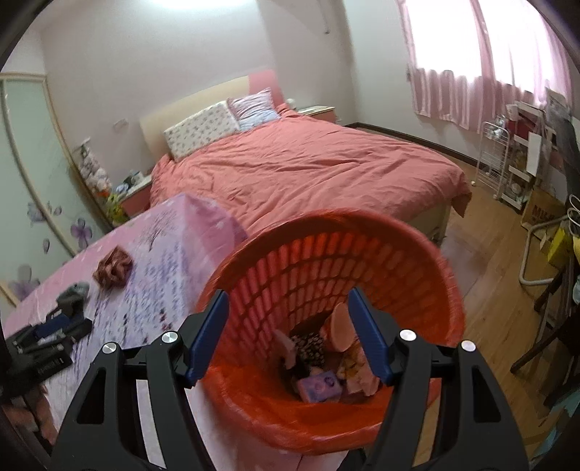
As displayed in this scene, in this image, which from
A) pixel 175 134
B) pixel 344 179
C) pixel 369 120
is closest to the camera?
pixel 344 179

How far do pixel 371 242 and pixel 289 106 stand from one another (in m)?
2.270

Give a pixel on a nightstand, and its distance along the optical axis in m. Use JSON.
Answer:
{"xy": [134, 192], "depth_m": 1.621}

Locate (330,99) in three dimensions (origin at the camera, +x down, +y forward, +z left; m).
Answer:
(-1.682, 2.357, -0.497)

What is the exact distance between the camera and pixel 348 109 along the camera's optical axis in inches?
99.66

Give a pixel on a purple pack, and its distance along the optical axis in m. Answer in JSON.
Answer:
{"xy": [319, 386], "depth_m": 0.311}

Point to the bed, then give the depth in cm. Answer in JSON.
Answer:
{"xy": [308, 170], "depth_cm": 96.4}

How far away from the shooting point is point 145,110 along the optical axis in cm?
155.2

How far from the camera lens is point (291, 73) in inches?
78.39

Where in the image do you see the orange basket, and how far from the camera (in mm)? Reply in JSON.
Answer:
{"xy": [428, 261], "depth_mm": 199}

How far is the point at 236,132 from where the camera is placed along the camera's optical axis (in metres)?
1.816

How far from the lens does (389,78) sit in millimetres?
1830

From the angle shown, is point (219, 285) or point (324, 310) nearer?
point (219, 285)

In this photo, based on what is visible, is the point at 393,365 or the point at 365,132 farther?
the point at 365,132

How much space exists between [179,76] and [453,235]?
2549mm

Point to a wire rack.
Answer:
[497, 159]

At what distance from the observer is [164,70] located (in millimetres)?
1428

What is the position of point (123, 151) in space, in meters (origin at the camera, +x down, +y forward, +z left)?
(-0.834, 1.632, 1.637)

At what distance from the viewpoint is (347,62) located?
2148mm

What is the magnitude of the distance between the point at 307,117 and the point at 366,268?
5.804ft

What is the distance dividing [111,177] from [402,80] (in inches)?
124.84

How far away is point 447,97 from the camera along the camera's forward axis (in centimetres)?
135.5
